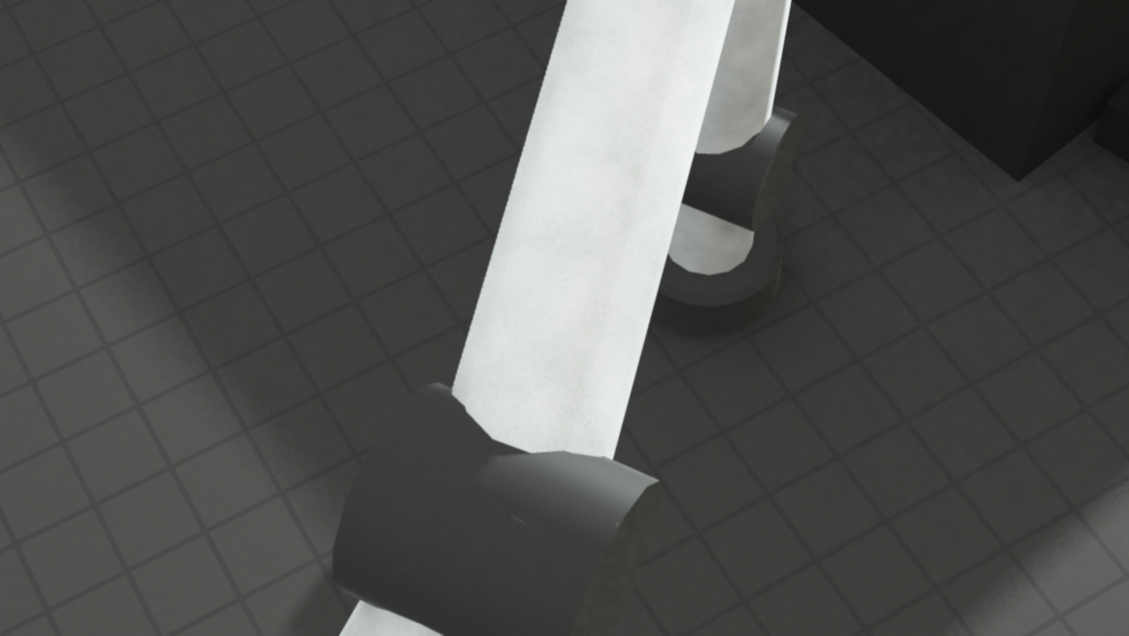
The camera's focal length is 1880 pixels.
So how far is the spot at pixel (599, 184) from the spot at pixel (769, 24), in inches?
13.5
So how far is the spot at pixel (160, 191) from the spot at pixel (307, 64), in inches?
4.6
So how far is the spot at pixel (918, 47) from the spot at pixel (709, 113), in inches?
8.7
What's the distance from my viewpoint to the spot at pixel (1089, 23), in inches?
37.1
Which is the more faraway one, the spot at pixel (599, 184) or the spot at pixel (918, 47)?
spot at pixel (918, 47)
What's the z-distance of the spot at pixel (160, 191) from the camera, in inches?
40.7
